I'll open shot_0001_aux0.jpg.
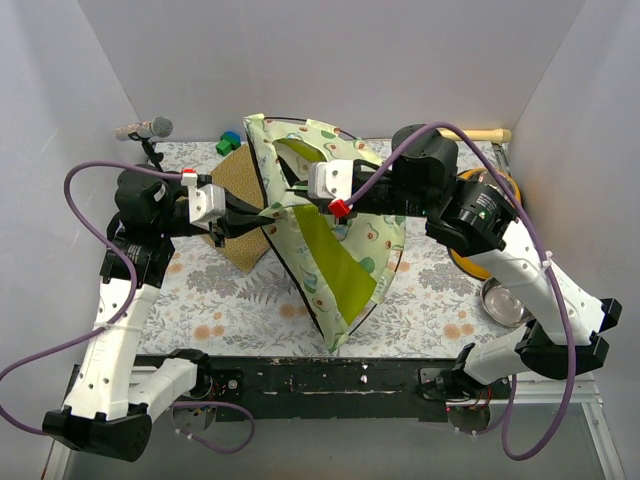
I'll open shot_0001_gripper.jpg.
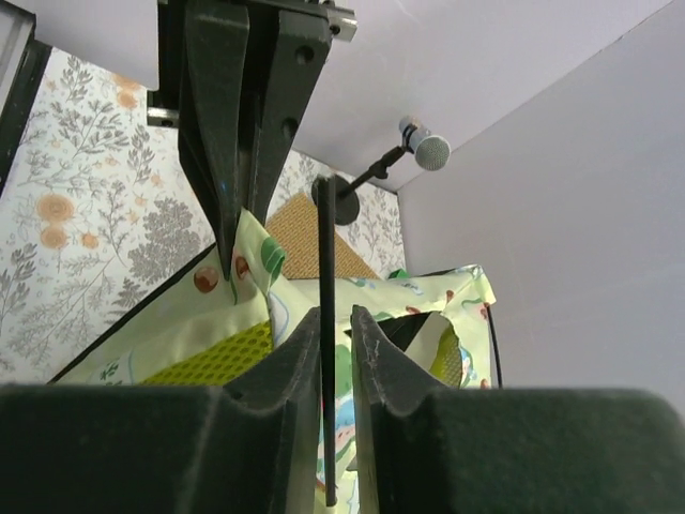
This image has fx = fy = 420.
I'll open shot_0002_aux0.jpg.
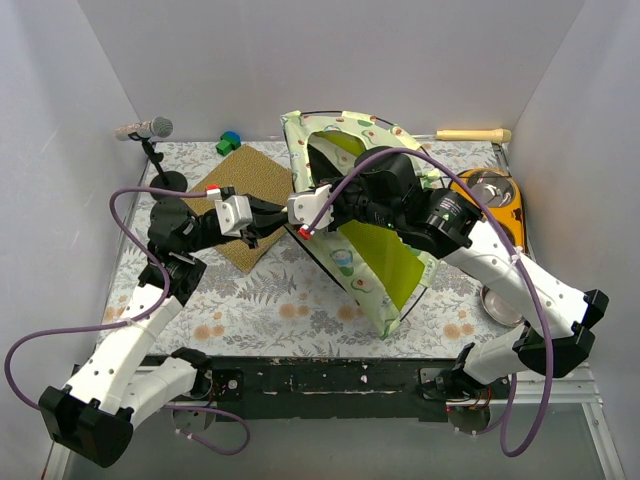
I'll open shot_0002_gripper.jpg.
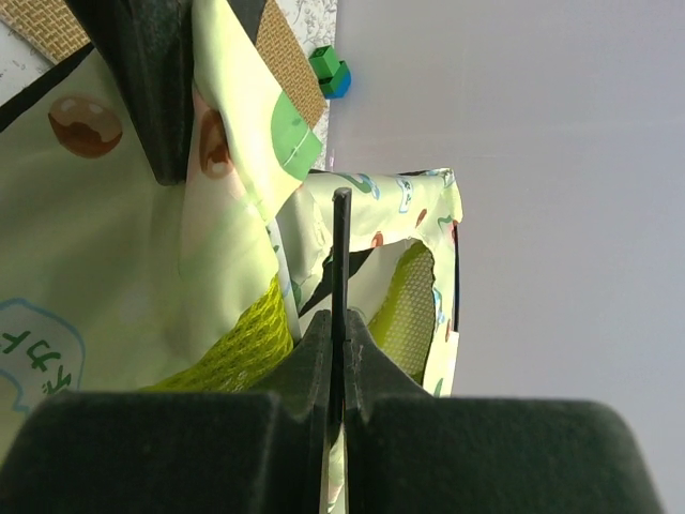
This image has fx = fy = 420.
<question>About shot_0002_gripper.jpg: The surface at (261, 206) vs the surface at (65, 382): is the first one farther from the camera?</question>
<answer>no</answer>
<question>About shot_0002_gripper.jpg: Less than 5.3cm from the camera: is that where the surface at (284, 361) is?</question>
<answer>no</answer>
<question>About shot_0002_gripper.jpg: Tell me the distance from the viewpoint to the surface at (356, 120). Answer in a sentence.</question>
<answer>The z-distance from the camera to the surface at (356, 120) is 73.6cm.</answer>
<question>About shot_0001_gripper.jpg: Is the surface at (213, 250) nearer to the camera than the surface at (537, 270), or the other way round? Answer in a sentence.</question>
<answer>Weighing the surface at (537, 270) against the surface at (213, 250) for camera distance, the nearer is the surface at (213, 250).</answer>
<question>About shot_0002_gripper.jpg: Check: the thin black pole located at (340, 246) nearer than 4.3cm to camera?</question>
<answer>no</answer>
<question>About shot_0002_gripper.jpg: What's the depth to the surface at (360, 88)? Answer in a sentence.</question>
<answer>Relative to the camera, the surface at (360, 88) sits at a depth of 73.0cm.</answer>
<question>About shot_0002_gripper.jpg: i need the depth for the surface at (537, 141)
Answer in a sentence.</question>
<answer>By my estimate, the surface at (537, 141) is 58.4cm from the camera.</answer>
